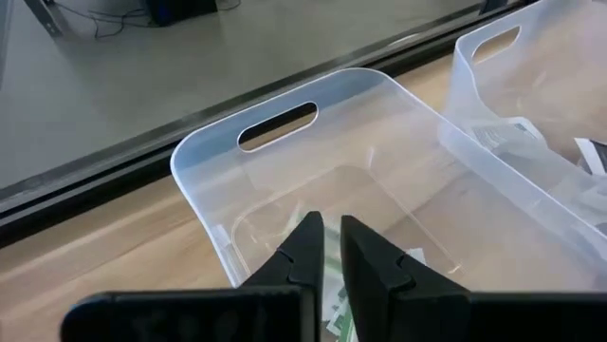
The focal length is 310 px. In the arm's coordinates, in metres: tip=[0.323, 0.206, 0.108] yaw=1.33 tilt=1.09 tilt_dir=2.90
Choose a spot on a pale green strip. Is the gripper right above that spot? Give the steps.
Pale green strip: at (331, 304)
Going straight down, the gripper lands at: (322, 317)
Offset right in the image ≈ 0.005 m
Offset up in the image ≈ 0.003 m
Image right, in the arm's axes = (cos(yaw), sin(yaw)) = (cos(1.33), sin(1.33)) = (0.238, 0.971)
Image up, in the arm's axes = (-sin(yaw), cos(yaw)) = (-0.971, 0.238)
Move = offset right · image right + offset up · image up = 0.005 · (0.238, 0.971) + 0.003 · (-0.971, 0.238) = (-0.002, 0.006) m
Goal = tip + move = (0.323, 0.206) + (-0.002, 0.006) = (0.321, 0.212) m
Distance to move = √((-0.002)² + 0.006²) = 0.006 m
Lined up (within 0.02 m)? 0.006 < 0.02, so yes
